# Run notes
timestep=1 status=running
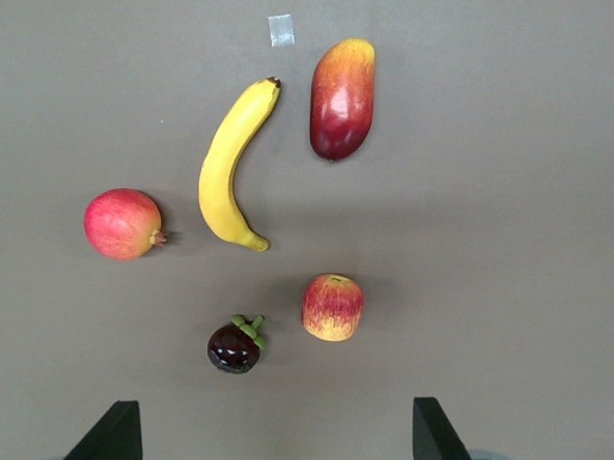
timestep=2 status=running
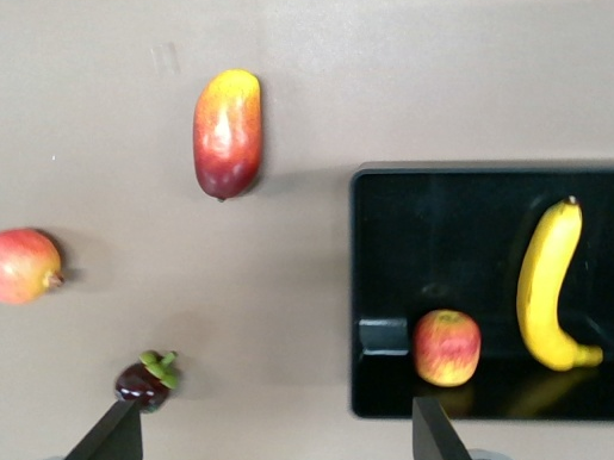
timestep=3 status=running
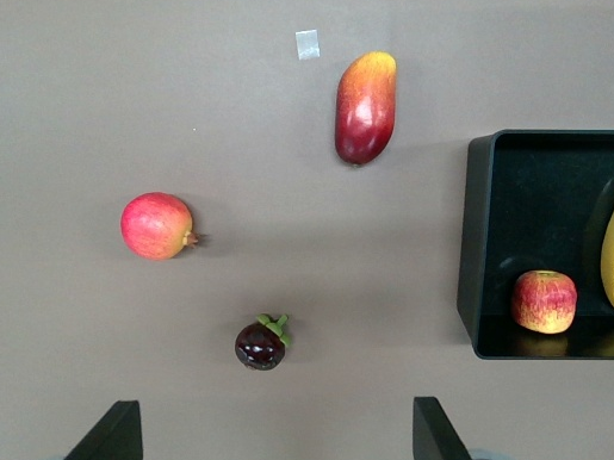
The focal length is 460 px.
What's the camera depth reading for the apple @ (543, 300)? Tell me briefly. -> The apple @ (543, 300) appears at a camera distance of 52.0 centimetres.
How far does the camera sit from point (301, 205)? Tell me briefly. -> Seen from the camera, point (301, 205) lies at a depth of 55.8 centimetres.
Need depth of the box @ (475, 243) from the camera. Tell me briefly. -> Seen from the camera, the box @ (475, 243) lies at a depth of 50.0 centimetres.
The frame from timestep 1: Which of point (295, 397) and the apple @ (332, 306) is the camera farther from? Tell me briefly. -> Of the pair point (295, 397) and the apple @ (332, 306), the one farther out is point (295, 397).
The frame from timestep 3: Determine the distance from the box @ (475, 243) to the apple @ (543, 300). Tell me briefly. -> A straight line from the box @ (475, 243) to the apple @ (543, 300) would be 11.0 centimetres long.
